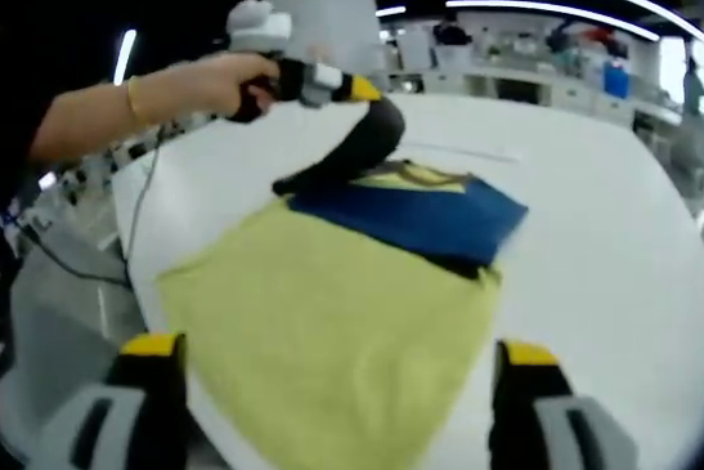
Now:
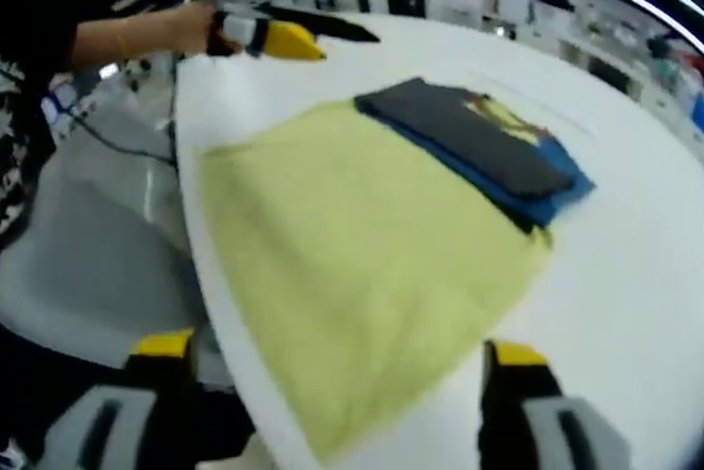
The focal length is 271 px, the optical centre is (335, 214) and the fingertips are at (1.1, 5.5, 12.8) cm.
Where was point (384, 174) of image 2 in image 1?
[328, 267]
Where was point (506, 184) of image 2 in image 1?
[442, 240]
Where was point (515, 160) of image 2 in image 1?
[446, 214]
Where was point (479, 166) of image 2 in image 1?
[413, 232]
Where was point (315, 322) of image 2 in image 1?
[307, 417]
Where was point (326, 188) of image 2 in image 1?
[279, 294]
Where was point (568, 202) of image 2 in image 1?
[505, 234]
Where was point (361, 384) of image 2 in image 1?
[367, 455]
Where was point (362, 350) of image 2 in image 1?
[358, 427]
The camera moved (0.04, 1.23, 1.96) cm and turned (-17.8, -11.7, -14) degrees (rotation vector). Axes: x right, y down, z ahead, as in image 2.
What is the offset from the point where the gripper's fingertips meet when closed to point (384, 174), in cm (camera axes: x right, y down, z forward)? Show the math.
Same point in image 1: (328, 267)
Lens distortion: too large to triangulate
Depth by eye ≈ 26.9 cm
Right of the camera = (x - centre x) · depth / focal length = (384 - 335) · 26.9 / 271 = 4.9 cm
Down from the camera = (y - centre y) · depth / focal length = (174 - 214) · 26.9 / 271 = -4.0 cm
Offset = (right, down, depth) - fingertips = (4.9, -4.0, 26.9) - (1.1, 5.5, 12.8) = (3.8, -9.5, 14.1) cm
Between the fingers? no
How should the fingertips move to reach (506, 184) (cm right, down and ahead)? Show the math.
Same point in image 1: (442, 240)
Lens distortion: too large to triangulate
Depth by eye ≈ 22.5 cm
Right of the camera ≈ 16.7 cm
Down from the camera ≈ -2.9 cm
Offset = (right, down, depth) - fingertips = (16.7, -2.9, 22.5) - (1.1, 5.5, 12.8) = (15.6, -8.4, 9.7) cm
Between the fingers? no
